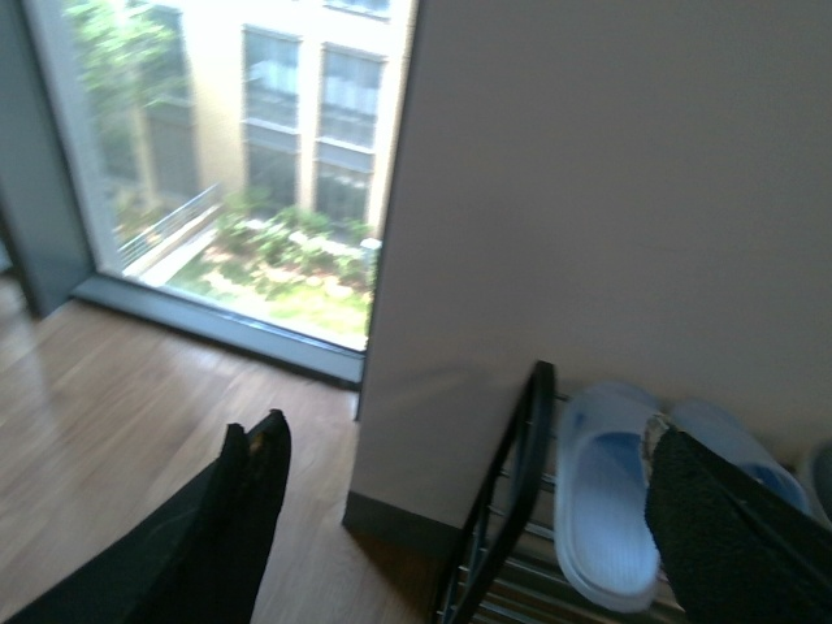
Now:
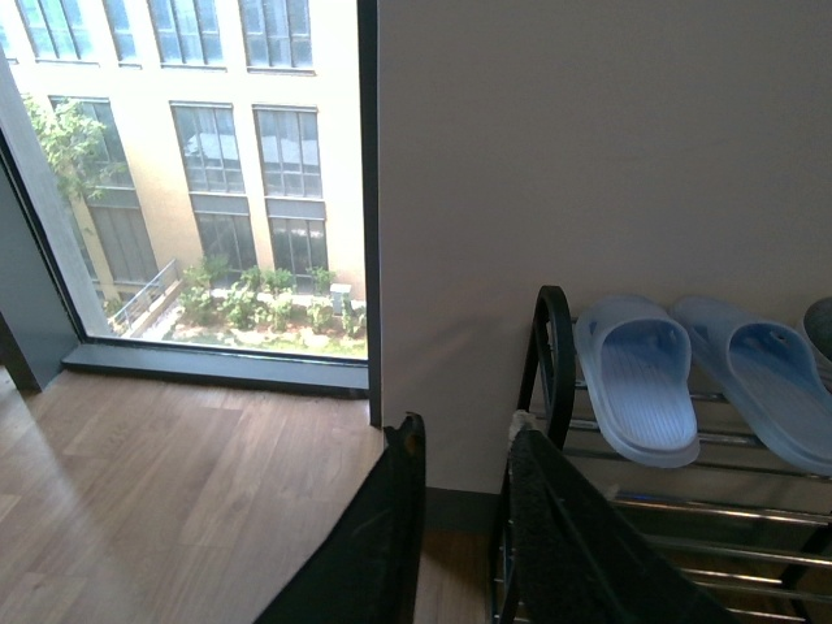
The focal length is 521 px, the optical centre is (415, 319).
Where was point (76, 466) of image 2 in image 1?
[63, 400]
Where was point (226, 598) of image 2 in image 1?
hidden
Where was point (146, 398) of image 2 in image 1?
[144, 344]
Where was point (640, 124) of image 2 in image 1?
[681, 226]
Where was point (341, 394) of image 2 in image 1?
[332, 382]
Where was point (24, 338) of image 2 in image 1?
[36, 263]
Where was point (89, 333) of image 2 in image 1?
[100, 269]
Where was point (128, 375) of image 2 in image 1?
[132, 316]
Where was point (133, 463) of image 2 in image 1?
[117, 409]
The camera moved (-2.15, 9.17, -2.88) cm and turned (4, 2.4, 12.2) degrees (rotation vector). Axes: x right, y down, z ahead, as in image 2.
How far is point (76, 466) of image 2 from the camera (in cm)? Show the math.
Match in image 1: (63, 400)
Lens distortion: small
Corrected for the turn = (63, 400) rotated by (-4, -2.4, -12.2) degrees = (54, 519)
Parallax in y = 519 - 466 = 53 px
Pixels from centre = 519 - 319 = 200 px
Depth = (focal length * move down - pixels from centre * move ahead) / parallax = (521 * 9.17 - 200 * (-2.88)) / 53 = (4777.57 - (-576)) / 53 = 5353.57 / 53 = 101.0 cm
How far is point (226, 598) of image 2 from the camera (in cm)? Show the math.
Match in image 1: hidden, so can't triangulate
Estimated depth ~ 78.7 cm
